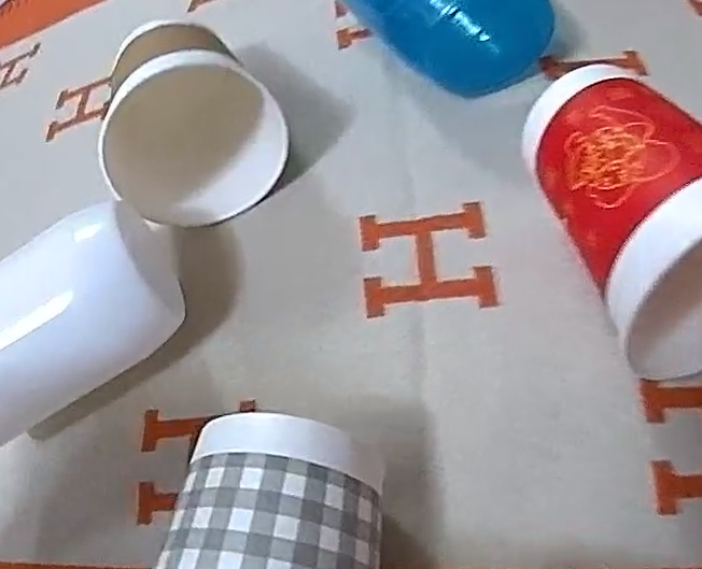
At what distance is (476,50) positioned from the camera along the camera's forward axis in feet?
0.802

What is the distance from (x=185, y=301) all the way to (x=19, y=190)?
154 millimetres

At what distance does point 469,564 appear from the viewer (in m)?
0.175

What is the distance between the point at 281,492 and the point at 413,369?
0.076m

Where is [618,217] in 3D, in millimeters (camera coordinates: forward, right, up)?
(161, 69, 21)

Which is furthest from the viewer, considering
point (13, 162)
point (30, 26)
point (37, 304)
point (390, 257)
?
point (30, 26)

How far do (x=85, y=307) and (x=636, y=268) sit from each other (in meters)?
0.168

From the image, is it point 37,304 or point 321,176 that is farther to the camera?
point 321,176

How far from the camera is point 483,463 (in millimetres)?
190

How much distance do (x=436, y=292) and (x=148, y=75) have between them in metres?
0.124

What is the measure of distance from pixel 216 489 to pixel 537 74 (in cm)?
21.3

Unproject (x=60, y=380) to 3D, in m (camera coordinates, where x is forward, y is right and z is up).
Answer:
(0.216, -0.102, -0.031)

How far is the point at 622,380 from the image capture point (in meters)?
0.192

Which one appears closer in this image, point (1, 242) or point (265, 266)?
point (265, 266)

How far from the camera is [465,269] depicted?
22.6cm

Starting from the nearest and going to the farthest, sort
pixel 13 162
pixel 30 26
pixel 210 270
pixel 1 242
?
pixel 210 270, pixel 1 242, pixel 13 162, pixel 30 26

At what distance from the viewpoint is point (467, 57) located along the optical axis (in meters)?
0.247

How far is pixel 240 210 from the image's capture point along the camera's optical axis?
268 millimetres

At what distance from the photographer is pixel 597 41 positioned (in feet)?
0.877

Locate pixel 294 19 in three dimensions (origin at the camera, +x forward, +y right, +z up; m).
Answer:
(0.330, -0.023, 0.142)

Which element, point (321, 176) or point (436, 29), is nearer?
point (436, 29)

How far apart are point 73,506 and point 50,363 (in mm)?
58

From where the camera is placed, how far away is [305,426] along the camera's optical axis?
162 mm
